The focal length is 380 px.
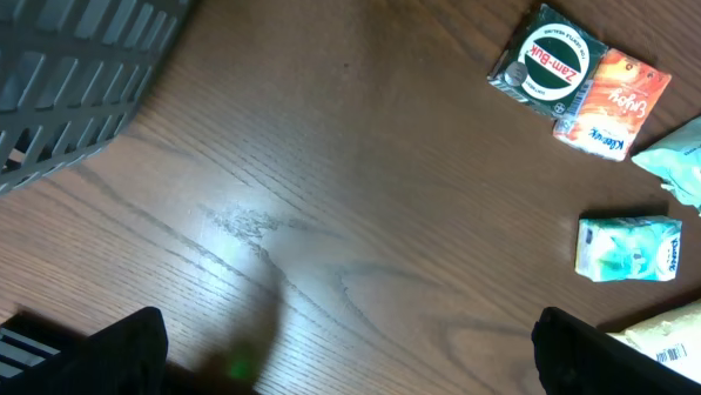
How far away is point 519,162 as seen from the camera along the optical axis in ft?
1.081

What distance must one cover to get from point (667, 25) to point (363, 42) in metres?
0.248

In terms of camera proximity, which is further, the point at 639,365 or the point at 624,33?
the point at 624,33

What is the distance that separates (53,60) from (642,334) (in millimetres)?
502

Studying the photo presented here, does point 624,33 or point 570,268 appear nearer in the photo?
point 624,33

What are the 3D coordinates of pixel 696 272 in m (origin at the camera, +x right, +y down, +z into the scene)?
(0.328, 0.071, 0.361)

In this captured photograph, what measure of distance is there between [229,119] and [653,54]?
35.4cm

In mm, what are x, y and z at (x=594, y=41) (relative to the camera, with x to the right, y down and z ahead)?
(184, -118, 286)

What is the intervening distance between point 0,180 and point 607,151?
388 mm

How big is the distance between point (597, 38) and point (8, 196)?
0.507 metres

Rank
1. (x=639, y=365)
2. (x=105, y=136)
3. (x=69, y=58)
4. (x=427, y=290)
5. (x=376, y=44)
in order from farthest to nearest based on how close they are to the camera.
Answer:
(x=427, y=290) > (x=376, y=44) > (x=105, y=136) > (x=69, y=58) > (x=639, y=365)

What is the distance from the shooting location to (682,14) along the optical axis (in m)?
0.308

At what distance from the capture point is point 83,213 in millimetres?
323

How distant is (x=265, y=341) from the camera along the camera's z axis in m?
0.358

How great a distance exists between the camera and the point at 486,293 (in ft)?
1.170

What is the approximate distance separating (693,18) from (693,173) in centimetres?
12.6

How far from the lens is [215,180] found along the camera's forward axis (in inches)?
12.65

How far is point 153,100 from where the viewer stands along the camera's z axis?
0.998ft

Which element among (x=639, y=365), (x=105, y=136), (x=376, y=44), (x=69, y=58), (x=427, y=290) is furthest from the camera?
(x=427, y=290)

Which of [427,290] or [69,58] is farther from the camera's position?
[427,290]

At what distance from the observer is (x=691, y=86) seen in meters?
0.321

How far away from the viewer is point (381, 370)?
37.1 cm

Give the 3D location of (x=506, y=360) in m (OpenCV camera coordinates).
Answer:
(0.153, 0.160, 0.374)
